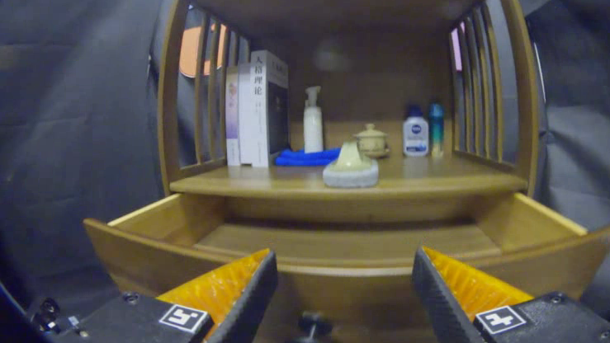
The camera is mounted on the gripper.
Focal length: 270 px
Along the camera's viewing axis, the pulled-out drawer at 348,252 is 14.9 inches out.
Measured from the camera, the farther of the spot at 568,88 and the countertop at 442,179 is the spot at 568,88.
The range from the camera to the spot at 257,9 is 18.5 inches.
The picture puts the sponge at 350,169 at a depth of 13.2 inches.
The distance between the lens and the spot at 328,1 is 16.9 inches.
